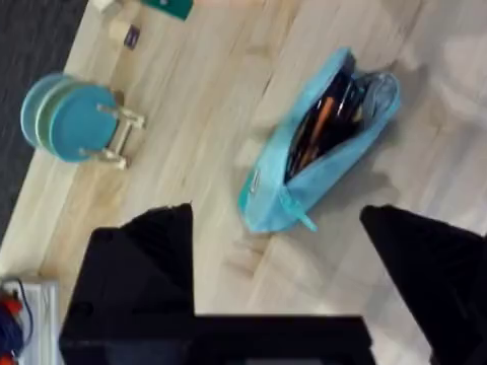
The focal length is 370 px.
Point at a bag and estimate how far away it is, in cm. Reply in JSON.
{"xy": [276, 201], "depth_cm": 40.6}
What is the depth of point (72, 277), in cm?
59.7
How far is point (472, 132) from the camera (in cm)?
42.4
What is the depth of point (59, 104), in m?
0.457
